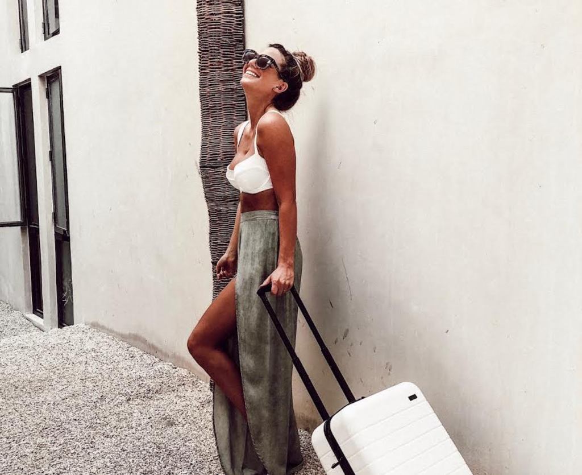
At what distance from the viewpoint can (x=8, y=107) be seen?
7867 millimetres

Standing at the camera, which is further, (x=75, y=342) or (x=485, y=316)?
(x=75, y=342)

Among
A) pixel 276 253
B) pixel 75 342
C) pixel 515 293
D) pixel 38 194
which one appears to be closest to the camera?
pixel 515 293

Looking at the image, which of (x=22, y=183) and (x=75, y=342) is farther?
(x=22, y=183)

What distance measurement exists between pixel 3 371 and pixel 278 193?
3200 mm

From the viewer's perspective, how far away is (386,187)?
2.61 metres

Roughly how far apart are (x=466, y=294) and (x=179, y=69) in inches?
105

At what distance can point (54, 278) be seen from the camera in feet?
23.3

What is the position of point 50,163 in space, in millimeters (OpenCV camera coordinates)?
(-2598, -799, 6863)

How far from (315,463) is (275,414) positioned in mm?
452

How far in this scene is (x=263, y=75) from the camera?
2580 millimetres

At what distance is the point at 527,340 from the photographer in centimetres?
209

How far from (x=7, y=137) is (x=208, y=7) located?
5.69 m

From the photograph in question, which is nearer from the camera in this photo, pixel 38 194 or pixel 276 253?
pixel 276 253

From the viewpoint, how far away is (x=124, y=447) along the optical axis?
3.22 metres

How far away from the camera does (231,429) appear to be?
9.23ft

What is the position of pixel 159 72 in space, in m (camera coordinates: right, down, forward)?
(-0.91, -1.15, 4.42)

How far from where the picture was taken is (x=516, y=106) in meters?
2.05

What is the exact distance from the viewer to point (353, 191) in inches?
110

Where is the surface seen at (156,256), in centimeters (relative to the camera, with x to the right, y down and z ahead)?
(-101, 14, 475)

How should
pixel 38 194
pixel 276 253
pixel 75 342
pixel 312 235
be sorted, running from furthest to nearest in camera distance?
pixel 38 194, pixel 75 342, pixel 312 235, pixel 276 253

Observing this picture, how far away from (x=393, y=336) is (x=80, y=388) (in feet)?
7.97

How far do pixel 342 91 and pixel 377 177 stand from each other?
440mm
